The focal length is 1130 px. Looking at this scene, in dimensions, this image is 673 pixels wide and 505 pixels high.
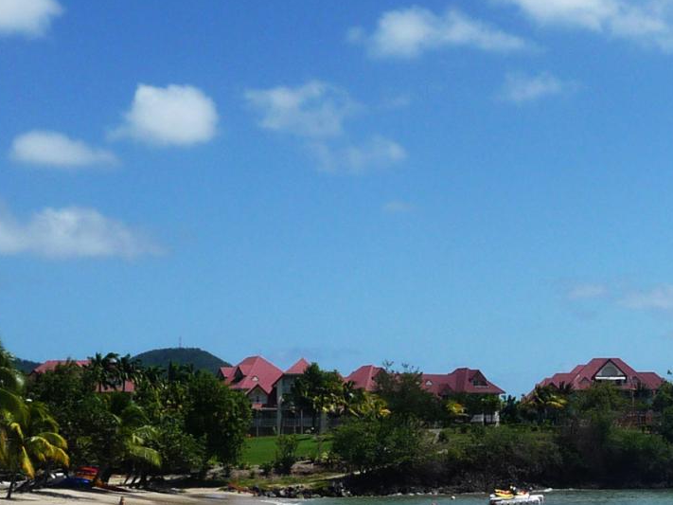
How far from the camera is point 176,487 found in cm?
7945

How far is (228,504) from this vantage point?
226 ft

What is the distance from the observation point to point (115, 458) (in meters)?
72.0

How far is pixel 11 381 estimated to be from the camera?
5682cm

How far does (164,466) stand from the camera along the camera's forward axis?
79.2 meters

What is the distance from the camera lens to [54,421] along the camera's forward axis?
6509 centimetres
